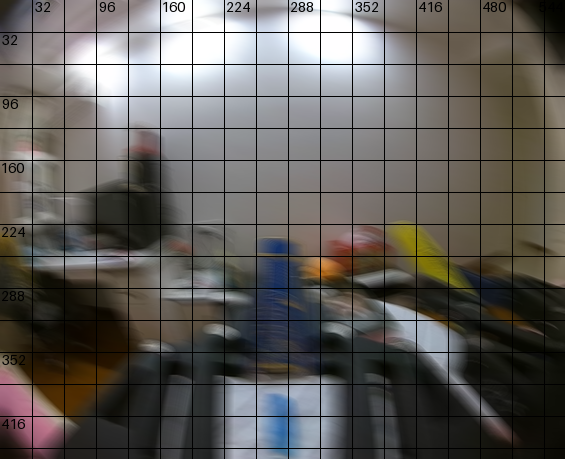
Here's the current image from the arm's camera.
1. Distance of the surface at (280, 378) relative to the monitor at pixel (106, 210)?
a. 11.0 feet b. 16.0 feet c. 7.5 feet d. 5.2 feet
d.
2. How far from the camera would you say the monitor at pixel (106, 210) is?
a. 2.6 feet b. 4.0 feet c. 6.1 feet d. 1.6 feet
b.
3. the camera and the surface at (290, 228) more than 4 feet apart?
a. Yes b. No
a.
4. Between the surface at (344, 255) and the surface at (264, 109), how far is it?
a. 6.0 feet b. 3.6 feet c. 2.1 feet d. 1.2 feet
b.
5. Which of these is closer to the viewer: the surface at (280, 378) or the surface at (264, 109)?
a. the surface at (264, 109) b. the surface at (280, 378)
b.
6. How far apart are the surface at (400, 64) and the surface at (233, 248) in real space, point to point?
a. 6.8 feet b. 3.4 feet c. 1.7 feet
a.
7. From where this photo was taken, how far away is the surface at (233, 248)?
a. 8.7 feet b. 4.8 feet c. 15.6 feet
b.
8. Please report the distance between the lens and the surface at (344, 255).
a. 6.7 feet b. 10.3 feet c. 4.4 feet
c.
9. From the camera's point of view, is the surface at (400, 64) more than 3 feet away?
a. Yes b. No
a.
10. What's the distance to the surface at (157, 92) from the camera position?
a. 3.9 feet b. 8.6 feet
a.
